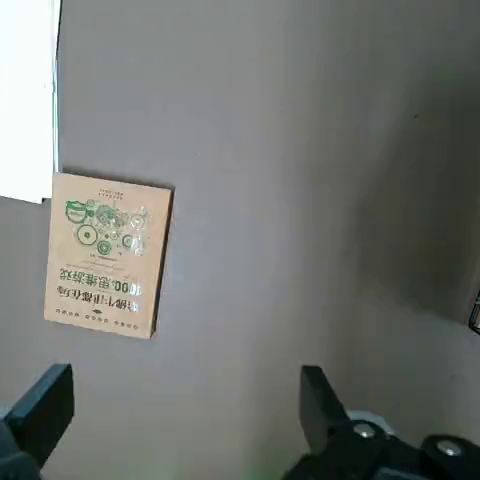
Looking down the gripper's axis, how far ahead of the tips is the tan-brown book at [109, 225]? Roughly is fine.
42 centimetres ahead.

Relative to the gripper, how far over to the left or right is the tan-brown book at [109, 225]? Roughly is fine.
Roughly 15 centimetres left.

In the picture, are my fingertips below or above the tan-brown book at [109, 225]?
In the picture, the fingertips are below the tan-brown book at [109, 225].

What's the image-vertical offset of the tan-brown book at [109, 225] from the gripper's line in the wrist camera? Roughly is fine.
About 3 centimetres up.

